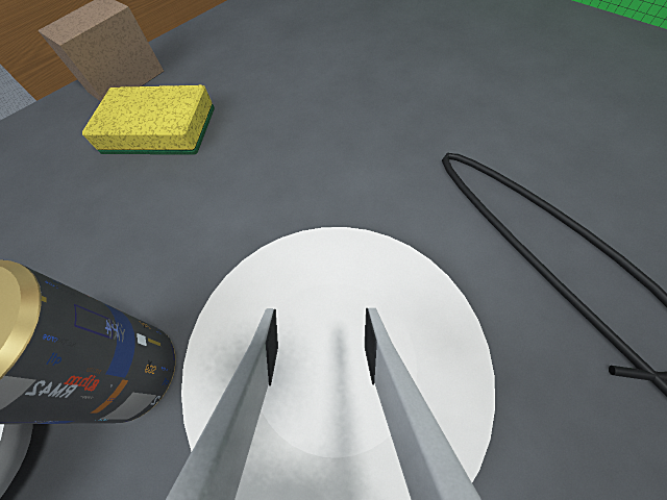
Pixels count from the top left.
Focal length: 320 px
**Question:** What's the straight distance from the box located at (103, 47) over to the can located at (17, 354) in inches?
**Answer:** The estimated distance from the can located at (17, 354) to the box located at (103, 47) is 14.5 inches.

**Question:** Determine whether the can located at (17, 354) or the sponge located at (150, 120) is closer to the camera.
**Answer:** Between the can located at (17, 354) and the sponge located at (150, 120), the one closer to the camera is the can.

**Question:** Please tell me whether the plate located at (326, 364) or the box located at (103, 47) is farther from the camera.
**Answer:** Between the plate located at (326, 364) and the box located at (103, 47), the one lying at greater depth is the box.

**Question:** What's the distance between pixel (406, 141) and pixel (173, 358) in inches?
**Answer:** Straight-line distance, pixel (406, 141) to pixel (173, 358): 11.0 inches.

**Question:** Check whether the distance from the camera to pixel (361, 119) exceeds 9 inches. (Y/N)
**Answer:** Y

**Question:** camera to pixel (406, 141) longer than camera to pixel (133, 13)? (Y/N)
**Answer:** N

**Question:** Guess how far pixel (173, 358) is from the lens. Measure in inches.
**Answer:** Relative to the camera, pixel (173, 358) sits at a depth of 8.7 inches.

